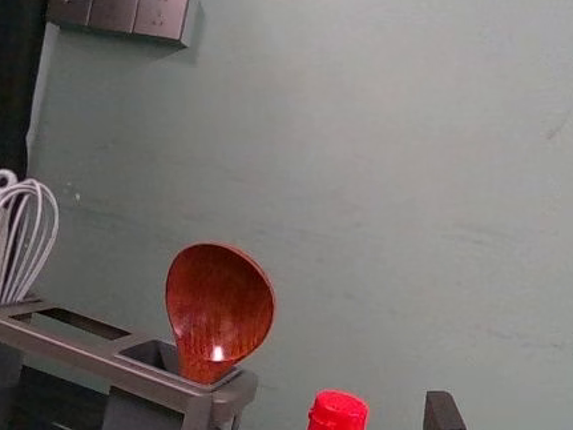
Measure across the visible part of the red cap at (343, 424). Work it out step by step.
Physical span ≈ 2.8 cm
Endpoints: (308, 416), (363, 429)
Apparent span = √((363 - 308)² + (429 - 416)²) = 57 px
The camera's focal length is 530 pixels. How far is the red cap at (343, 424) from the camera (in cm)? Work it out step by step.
Depth = focal length × physical span / apparent span = 530 × 2.8 / 57 = 26.0 cm
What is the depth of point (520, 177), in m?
0.78
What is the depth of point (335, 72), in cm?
83.7
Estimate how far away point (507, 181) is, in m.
0.78
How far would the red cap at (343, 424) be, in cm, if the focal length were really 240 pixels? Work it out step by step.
Depth = focal length × physical span / apparent span = 240 × 2.8 / 57 = 11.8 cm
